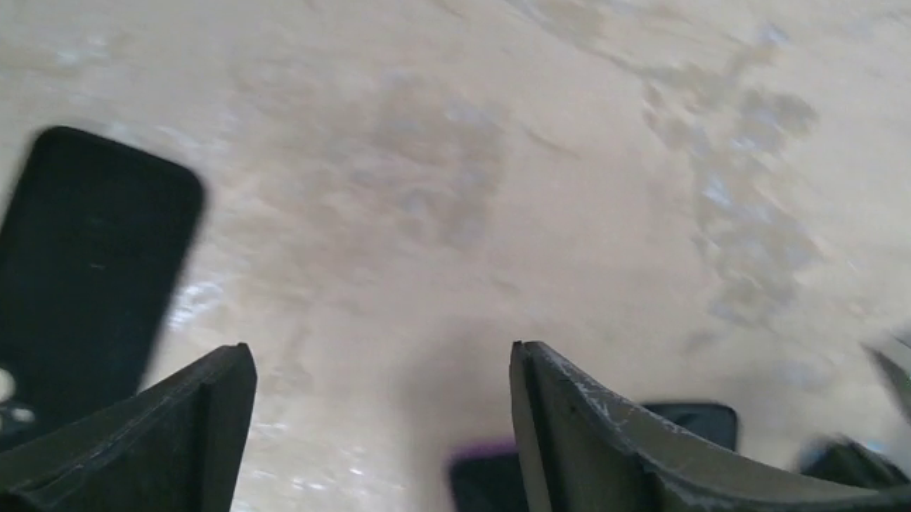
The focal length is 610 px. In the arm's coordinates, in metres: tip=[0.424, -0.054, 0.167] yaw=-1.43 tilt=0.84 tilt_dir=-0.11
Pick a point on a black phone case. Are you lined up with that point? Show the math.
Black phone case: pixel (106, 206)
Going straight down, the gripper lands at: (312, 296)
Gap right in the picture: about -0.091 m
Gap up in the picture: about 0.042 m
Picture right, in the arm's axes = (cos(yaw), sin(yaw)) = (cos(-1.43), sin(-1.43)) = (0.140, -0.990)
Picture up, in the arm's axes = (-sin(yaw), cos(yaw)) = (0.990, 0.140)
Move = gap right * picture right + gap up * picture up = -0.091 * (0.140, -0.990) + 0.042 * (0.990, 0.140) = (0.029, 0.096) m
Target = tip + move = (0.424, -0.054) + (0.029, 0.096) = (0.453, 0.042) m
Length of the move = sqrt(0.029^2 + 0.096^2) = 0.100 m
Lined up (within 0.02 m)? 0.100 >= 0.02, so no
